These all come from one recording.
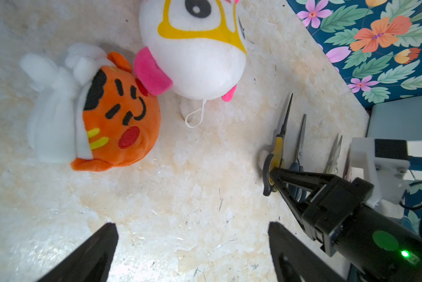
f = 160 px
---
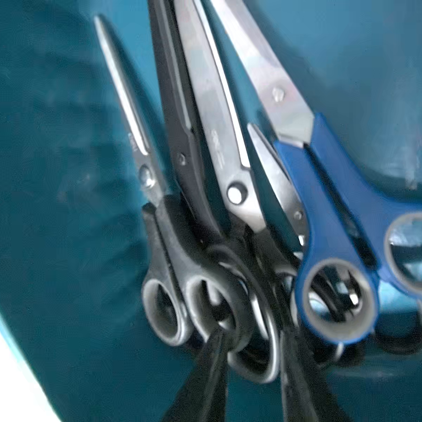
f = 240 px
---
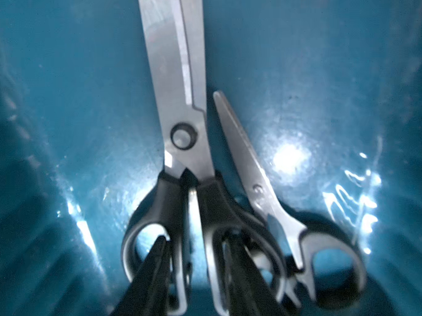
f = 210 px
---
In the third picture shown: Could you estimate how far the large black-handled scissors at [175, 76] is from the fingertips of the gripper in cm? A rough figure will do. ~7 centimeters.
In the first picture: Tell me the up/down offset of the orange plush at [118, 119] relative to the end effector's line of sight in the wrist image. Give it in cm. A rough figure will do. Up by 5 centimeters.
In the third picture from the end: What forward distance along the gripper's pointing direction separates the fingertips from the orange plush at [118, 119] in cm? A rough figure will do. ~5 centimeters.
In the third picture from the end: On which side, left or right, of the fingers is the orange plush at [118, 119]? Left.
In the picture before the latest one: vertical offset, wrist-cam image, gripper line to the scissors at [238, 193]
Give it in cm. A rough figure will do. Up by 5 centimeters.
